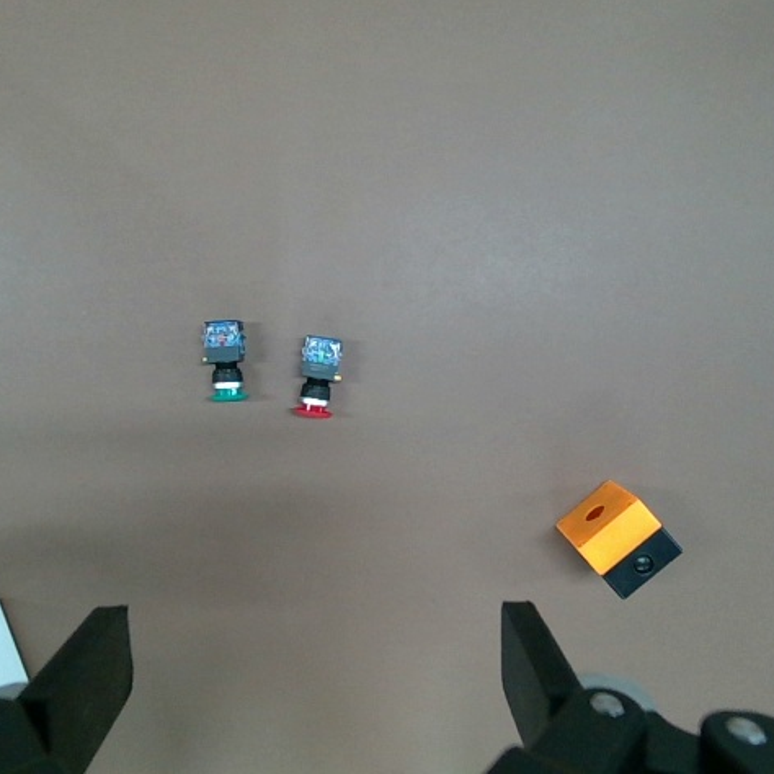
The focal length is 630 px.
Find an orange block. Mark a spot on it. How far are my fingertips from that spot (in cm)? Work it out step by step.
Where the fingertips would meet: at (316, 614), depth ≈ 16.4 cm
Orange block: at (609, 521), depth ≈ 56.5 cm
Ahead = object depth - fingertip depth = 56.5 - 16.4 = 40.1 cm
Right of the fingertips ≈ 23.7 cm
Down from the fingertips ≈ 6.3 cm
Distance = √(ahead² + right² + down²) = √(40.1² + 23.7² + 6.3²) = 47.0 cm
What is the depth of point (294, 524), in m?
0.650
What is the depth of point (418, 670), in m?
0.662
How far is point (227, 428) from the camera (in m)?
0.642
